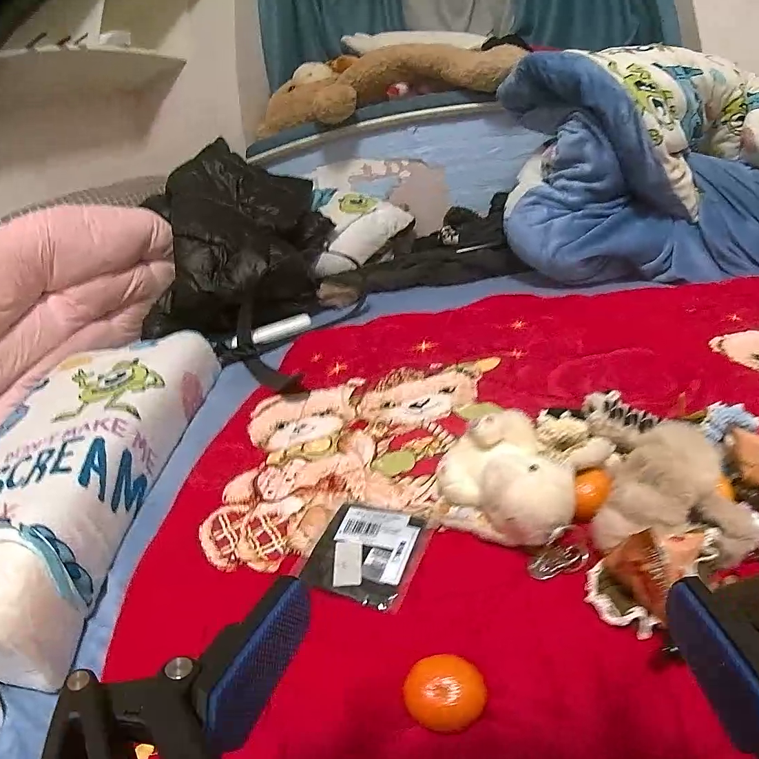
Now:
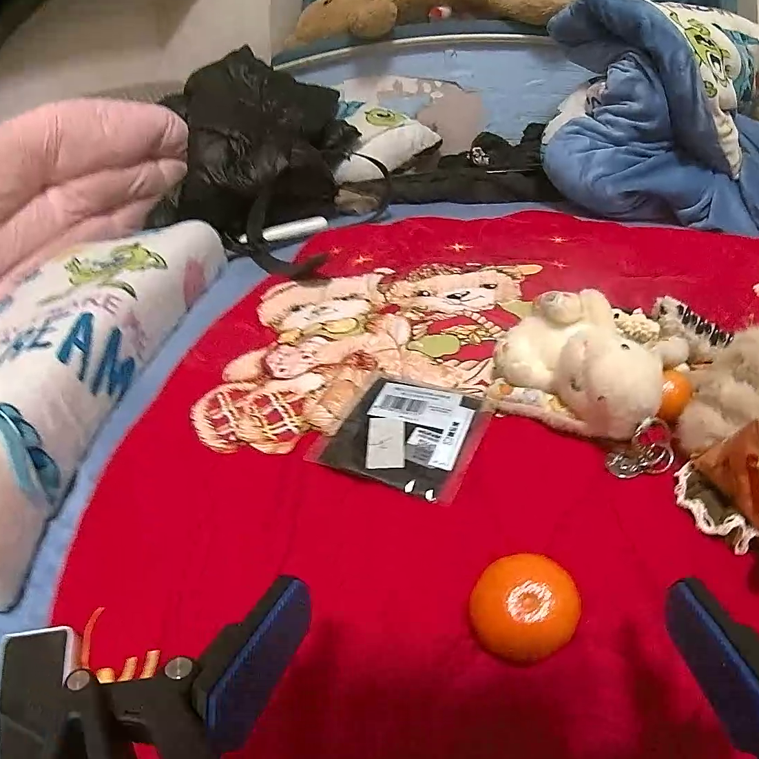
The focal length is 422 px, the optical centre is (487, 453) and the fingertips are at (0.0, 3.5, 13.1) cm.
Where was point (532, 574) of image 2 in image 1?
[446, 671]
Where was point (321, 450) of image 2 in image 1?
[300, 570]
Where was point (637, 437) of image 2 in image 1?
[551, 543]
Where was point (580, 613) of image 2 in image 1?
[485, 699]
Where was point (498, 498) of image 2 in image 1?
[434, 606]
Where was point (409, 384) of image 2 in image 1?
[368, 507]
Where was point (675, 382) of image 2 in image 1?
[594, 484]
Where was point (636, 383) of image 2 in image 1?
[542, 501]
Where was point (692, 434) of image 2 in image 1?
[601, 536]
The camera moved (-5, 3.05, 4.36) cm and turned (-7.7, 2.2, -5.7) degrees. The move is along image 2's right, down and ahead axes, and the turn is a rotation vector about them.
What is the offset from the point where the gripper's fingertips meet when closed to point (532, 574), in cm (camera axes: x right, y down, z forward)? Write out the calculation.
Match in image 1: (446, 671)
Lens distortion: too large to triangulate
Depth: about 13.9 cm
Right of the camera = (x - centre x) * depth / focal length = (532 - 487) * 13.9 / 422 = 1.5 cm
Down from the camera = (y - centre y) * depth / focal length = (574 - 453) * 13.9 / 422 = 4.0 cm
From the fingertips = (right, down, depth) - fingertips = (1.5, 4.0, 13.9) - (0.0, 3.5, 13.1) = (1.5, 0.5, 0.8) cm
Between the fingers? maybe
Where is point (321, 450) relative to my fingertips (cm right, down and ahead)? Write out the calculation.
Match in image 1: (300, 570)
Lens distortion: too large to triangulate
Depth: about 20.1 cm
Right of the camera: about -8.3 cm
Down from the camera: about -0.2 cm
From the fingertips = (right, down, depth) - fingertips = (-8.3, -0.2, 20.1) - (0.0, 3.5, 13.1) = (-8.3, -3.7, 7.0) cm
Between the fingers? no
